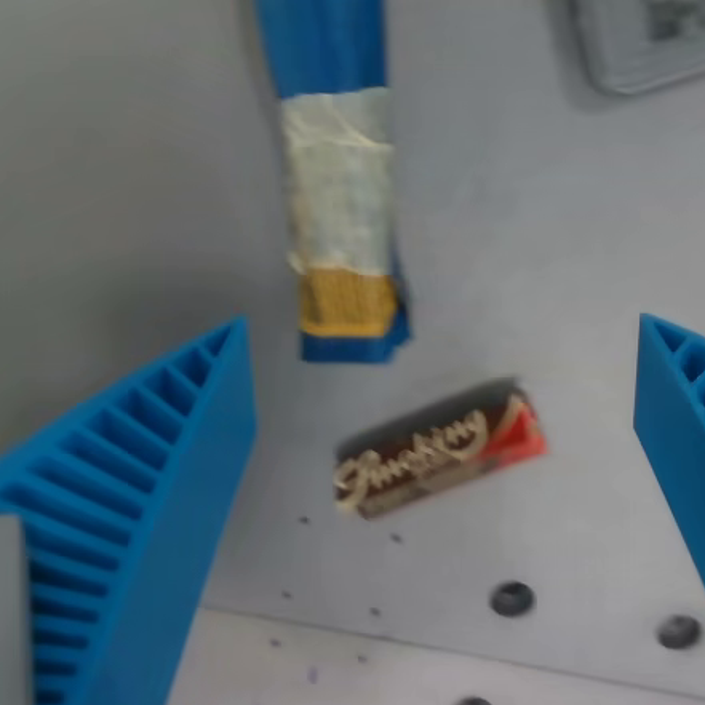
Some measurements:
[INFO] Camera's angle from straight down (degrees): 26 degrees
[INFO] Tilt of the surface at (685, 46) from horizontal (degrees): 10 degrees
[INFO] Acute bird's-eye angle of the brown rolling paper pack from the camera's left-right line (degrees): 26 degrees
